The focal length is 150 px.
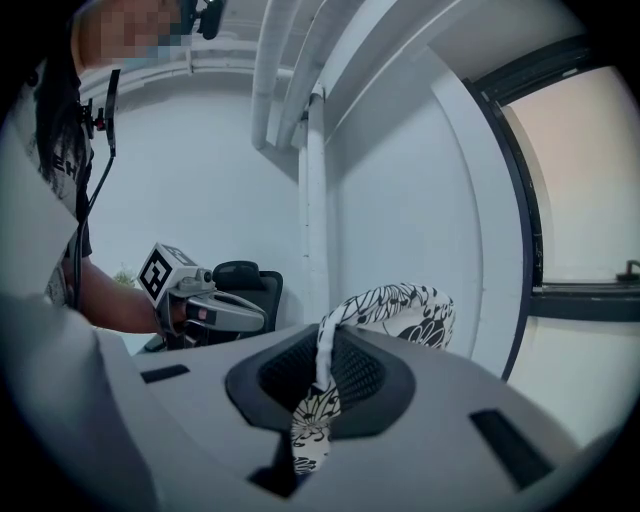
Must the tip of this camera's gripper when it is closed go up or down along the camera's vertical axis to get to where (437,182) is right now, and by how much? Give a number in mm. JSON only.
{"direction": "up", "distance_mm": 254}

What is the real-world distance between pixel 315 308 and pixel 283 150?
4.089 ft

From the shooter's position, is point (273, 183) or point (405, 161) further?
point (273, 183)

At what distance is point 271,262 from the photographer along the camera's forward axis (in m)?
1.090

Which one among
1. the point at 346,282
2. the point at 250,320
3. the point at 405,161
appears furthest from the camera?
the point at 346,282

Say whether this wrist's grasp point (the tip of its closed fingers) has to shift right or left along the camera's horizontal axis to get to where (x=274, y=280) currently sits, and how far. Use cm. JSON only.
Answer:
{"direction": "left", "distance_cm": 29.3}

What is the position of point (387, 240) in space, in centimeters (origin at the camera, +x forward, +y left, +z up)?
(55.7, -25.0, 4.6)

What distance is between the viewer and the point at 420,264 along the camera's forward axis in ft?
1.393

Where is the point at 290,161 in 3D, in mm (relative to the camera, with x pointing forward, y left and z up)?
(1154, 275, 773)

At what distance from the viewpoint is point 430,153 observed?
35.0 centimetres

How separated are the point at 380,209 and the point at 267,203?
85.2cm

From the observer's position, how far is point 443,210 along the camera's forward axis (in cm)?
34.5

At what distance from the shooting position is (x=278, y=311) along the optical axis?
109.5 cm

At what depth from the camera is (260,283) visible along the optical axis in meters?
0.857

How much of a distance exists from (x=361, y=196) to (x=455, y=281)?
535mm

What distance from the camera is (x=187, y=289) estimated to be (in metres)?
0.165

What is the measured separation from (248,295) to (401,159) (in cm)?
103.7

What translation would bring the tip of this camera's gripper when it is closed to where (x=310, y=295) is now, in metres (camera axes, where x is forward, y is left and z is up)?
(0.587, 0.051, -0.150)

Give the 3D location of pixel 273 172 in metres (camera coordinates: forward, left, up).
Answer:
(1.101, 0.397, 0.645)

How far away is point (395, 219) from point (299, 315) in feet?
3.314

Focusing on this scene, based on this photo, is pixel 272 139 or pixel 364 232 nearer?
pixel 364 232

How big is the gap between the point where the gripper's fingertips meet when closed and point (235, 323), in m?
0.127

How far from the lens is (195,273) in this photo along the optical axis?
0.195m

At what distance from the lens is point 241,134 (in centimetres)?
98.8

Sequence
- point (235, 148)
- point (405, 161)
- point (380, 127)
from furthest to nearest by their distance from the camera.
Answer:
point (235, 148)
point (380, 127)
point (405, 161)

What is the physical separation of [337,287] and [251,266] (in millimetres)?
548

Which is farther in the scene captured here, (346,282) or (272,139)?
(272,139)
